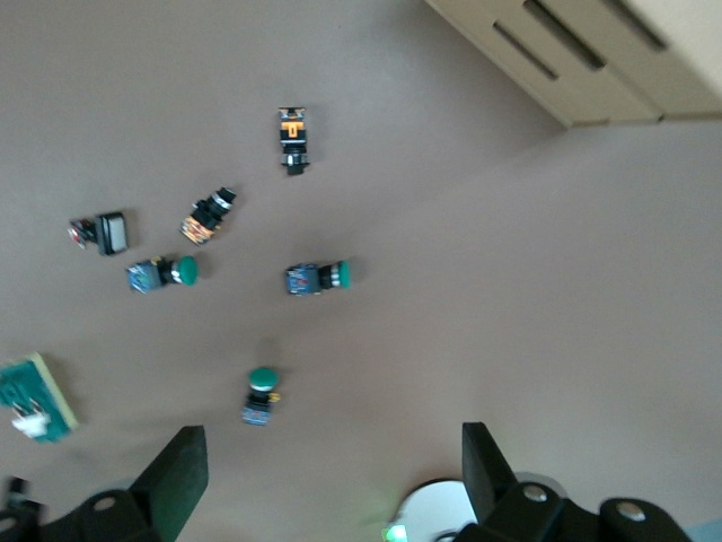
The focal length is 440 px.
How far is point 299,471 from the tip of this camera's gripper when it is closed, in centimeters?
58.0

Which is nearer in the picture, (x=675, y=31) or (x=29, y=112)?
(x=675, y=31)

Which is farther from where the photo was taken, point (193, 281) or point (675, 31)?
point (193, 281)

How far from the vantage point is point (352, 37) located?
504 millimetres

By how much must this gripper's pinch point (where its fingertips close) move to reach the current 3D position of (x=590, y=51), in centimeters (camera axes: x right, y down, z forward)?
(20.5, -24.9, 20.6)

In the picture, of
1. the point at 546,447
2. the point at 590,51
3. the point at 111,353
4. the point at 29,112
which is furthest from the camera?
the point at 546,447

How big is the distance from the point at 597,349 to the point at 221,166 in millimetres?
585

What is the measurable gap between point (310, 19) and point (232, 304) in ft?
1.198

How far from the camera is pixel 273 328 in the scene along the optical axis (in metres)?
0.606

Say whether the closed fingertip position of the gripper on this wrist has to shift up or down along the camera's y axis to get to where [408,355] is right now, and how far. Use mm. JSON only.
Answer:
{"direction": "down", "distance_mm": 58}

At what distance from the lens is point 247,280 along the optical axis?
1.913ft

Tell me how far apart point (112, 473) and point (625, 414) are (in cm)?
80.1

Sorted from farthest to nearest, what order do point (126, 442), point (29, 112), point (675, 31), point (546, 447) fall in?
point (546, 447) → point (126, 442) → point (29, 112) → point (675, 31)

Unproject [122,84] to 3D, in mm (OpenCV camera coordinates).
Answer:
(-282, -221, 506)

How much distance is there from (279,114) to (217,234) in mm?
170

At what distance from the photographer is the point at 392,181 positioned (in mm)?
555

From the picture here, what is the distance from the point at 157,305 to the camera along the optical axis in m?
0.588

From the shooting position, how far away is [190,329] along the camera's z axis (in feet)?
1.969

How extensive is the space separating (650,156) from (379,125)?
355mm

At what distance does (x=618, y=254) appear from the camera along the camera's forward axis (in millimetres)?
599

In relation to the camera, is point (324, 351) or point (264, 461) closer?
point (324, 351)

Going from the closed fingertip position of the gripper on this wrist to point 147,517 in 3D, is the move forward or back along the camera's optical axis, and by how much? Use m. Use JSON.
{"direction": "back", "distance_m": 0.053}

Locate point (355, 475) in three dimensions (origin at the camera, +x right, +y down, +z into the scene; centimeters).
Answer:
(-1.2, 32.1, 68.7)

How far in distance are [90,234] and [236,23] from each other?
307 millimetres

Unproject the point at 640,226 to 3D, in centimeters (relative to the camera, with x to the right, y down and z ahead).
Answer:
(37.6, -6.3, 58.9)

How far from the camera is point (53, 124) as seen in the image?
1.689 ft

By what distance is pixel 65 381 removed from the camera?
613 mm
